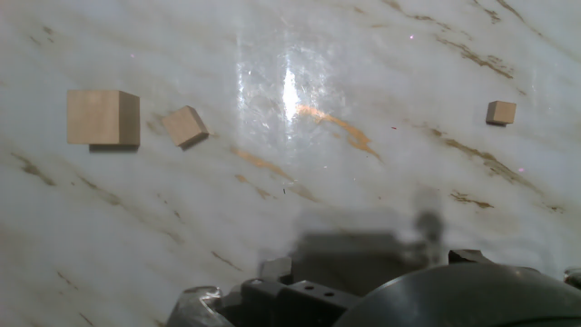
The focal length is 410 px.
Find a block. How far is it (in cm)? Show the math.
Location: (102, 110)
Edges: (103, 90), (103, 143)
Apparent span = 143 - 90 = 53 px
Real span ≈ 4.9 cm
Distance = focal length · real span / apparent span = 410 · 4.9 / 53 = 37.9 cm
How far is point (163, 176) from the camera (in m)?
0.427
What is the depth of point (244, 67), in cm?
42.5
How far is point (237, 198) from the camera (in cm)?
42.7
